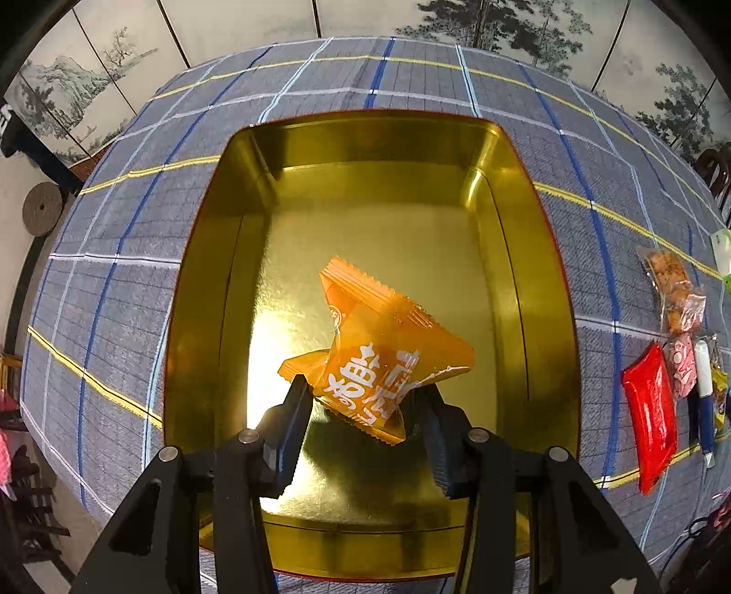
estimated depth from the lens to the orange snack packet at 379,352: 3.7 inches
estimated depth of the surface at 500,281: 6.1 inches
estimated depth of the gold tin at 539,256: 4.8 inches
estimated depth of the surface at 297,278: 6.4 inches
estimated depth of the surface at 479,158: 6.5 inches
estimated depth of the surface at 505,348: 5.7 inches
